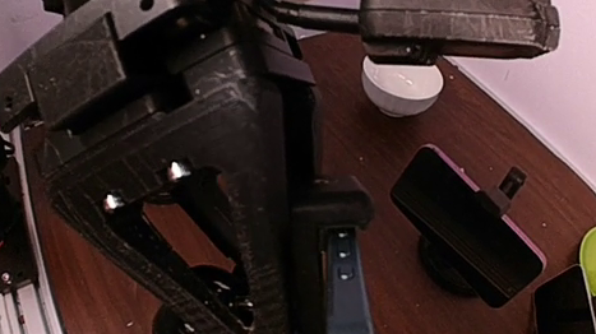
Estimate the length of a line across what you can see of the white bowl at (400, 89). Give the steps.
Physical size ≈ 10.6 cm
Opposite edges: (362, 85), (438, 95)
Size in the image = √((438 - 362)² + (95 - 85)²) = 77 px
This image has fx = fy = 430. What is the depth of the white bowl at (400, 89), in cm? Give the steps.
Distance = focal length · physical size / size in the image = 430 · 10.6 / 77 = 59.2 cm
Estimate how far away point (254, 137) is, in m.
0.088
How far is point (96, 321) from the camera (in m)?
0.372
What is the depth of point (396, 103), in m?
0.580
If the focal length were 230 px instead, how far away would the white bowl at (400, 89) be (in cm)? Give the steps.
Distance = focal length · physical size / size in the image = 230 · 10.6 / 77 = 31.7 cm
